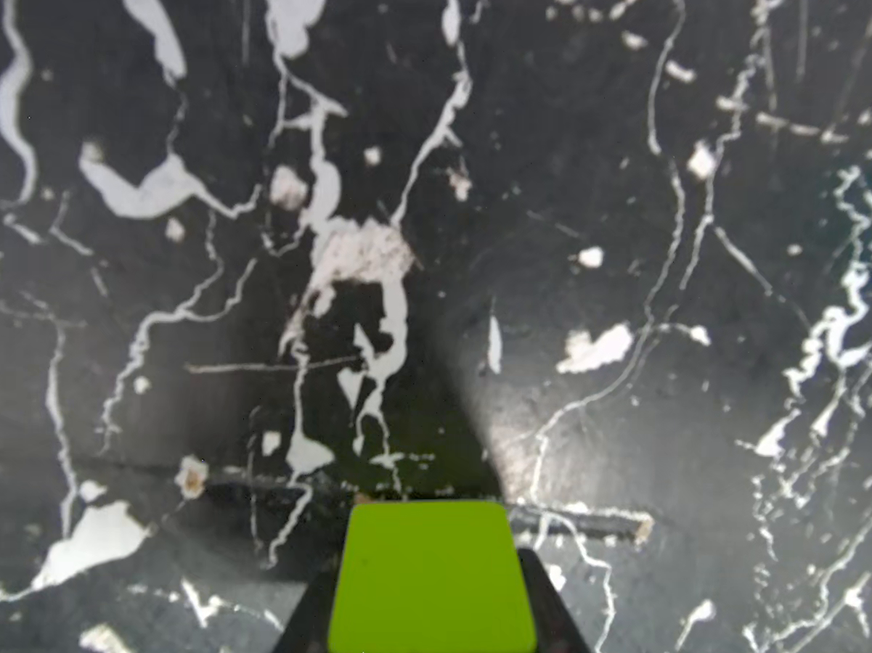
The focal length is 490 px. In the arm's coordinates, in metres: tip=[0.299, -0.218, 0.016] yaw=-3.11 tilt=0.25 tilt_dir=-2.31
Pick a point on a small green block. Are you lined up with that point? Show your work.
Small green block: pixel (432, 638)
Spot straight below the gripper: (430, 579)
Error right in the image: about -0.004 m
Error up in the image: about 0.013 m, ignoring height (the point only appears below the landing spot because of the viewpoint)
Image right, in the arm's axes = (cos(yaw), sin(yaw)) = (cos(-3.11), sin(-3.11)) = (-1.000, -0.032)
Image up, in the arm's axes = (-sin(yaw), cos(yaw)) = (0.032, -1.000)
Move = error right * image right + error up * image up = -0.004 * (-1.000, -0.032) + 0.013 * (0.032, -1.000) = (0.004, -0.013) m
New position = tip + move = (0.299, -0.218) + (0.004, -0.013) = (0.303, -0.231) m
Length of the move = sqrt(0.004^2 + (-0.013)^2) = 0.014 m
Lined up (within 0.02 m)? 0.014 < 0.02, so yes
